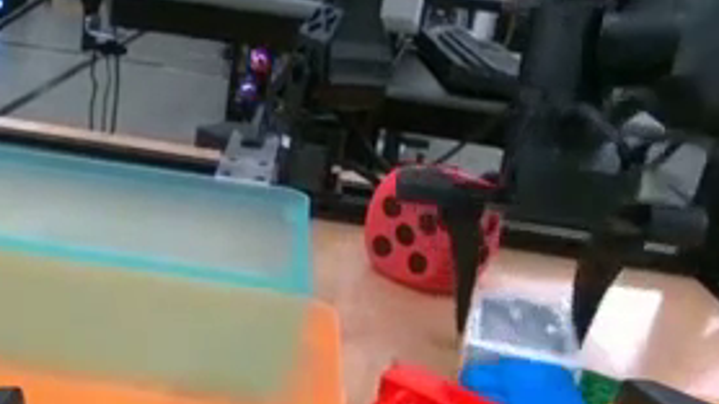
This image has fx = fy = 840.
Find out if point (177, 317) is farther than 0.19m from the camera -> yep
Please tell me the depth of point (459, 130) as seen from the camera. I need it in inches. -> approximately 43.9in
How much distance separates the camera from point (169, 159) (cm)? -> approximately 79.6cm
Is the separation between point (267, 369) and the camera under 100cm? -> yep
